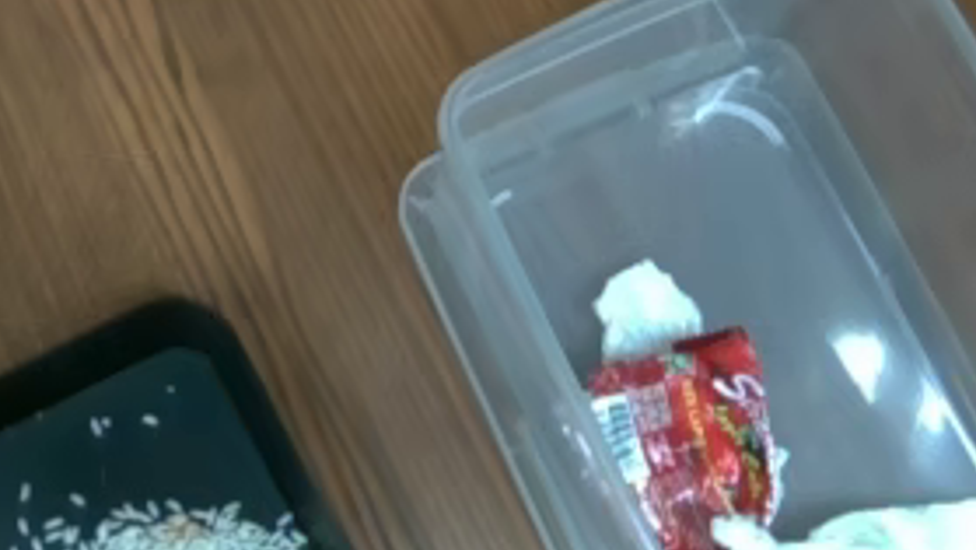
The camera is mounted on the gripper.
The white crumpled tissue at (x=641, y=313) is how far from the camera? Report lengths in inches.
17.8
